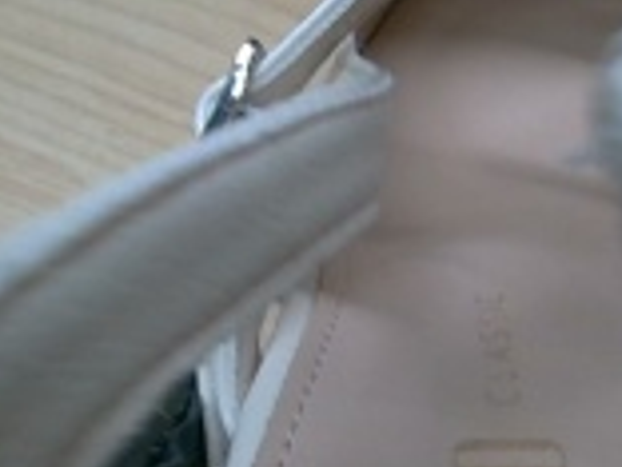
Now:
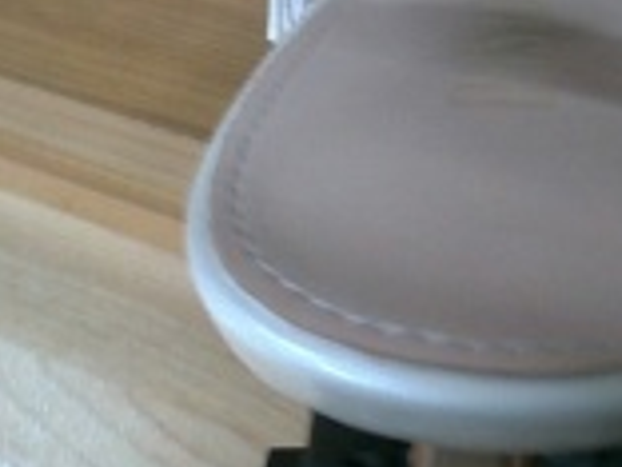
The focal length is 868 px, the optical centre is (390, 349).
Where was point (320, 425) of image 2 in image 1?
out of view
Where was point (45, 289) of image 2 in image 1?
out of view
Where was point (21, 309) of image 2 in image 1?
out of view
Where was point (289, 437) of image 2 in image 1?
out of view
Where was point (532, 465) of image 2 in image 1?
out of view
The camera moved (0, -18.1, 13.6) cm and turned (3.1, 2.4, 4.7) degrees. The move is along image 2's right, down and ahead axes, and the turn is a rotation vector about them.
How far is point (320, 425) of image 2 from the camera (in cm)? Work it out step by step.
Same point in image 1: out of view, so can't triangulate
Depth ≈ 8.5 cm
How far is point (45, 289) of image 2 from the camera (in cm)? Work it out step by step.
Same point in image 1: out of view, so can't triangulate
Depth ≈ 15.2 cm
